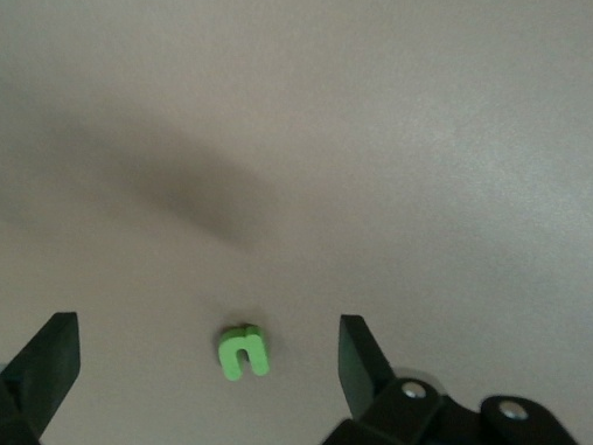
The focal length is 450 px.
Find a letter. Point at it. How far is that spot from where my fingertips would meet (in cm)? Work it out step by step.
Where the fingertips would meet: pixel (208, 340), depth ~ 16.4 cm
Letter: pixel (241, 346), depth ~ 22.4 cm
Forward = object depth - fingertip depth = 22.4 - 16.4 = 6.0 cm
Right of the fingertips ~ 1.2 cm
Down from the fingertips ~ 2.6 cm
Distance = sqrt(forward**2 + right**2 + down**2) = sqrt(6.0**2 + 1.2**2 + 2.6**2) = 6.6 cm
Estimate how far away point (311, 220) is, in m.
0.216
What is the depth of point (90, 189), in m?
0.217
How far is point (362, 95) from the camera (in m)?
0.202
